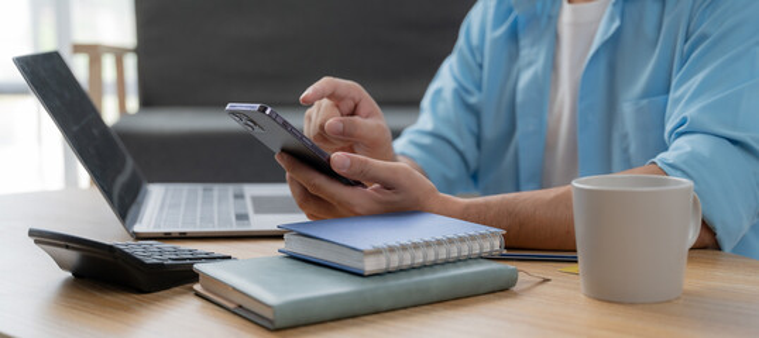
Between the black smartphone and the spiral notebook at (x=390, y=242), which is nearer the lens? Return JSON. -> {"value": "spiral notebook"}
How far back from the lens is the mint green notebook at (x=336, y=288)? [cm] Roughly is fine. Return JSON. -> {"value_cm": 93}
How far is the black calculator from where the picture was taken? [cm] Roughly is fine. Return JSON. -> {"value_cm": 98}
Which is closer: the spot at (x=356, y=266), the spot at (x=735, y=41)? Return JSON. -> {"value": "spot at (x=356, y=266)"}
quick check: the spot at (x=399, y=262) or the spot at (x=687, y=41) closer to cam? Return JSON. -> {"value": "spot at (x=399, y=262)"}
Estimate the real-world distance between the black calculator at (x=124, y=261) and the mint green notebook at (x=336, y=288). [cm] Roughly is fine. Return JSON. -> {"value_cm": 17}
